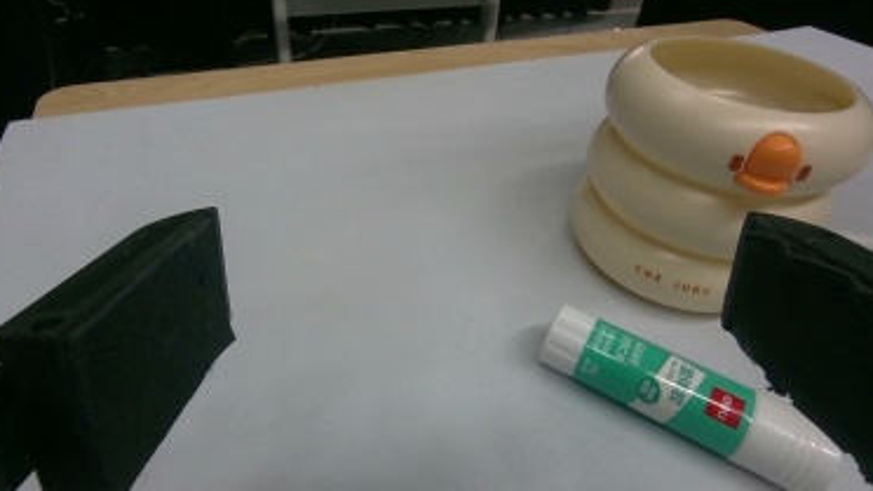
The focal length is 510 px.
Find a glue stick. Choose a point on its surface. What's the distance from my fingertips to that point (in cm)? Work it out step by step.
Where the fingertips would meet: pixel (470, 243), depth ≈ 11.4 cm
Glue stick: pixel (742, 424), depth ≈ 16.8 cm
Forward = object depth − fingertip depth = 16.8 − 11.4 = 5.4 cm
Right of the fingertips ≈ 9.5 cm
Down from the fingertips ≈ 6.4 cm
Straight-line distance = √(forward² + right² + down²) = √(5.4² + 9.5² + 6.4²) = 12.7 cm
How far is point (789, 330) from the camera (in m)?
0.077
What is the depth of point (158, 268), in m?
0.065
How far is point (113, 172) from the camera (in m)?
0.291
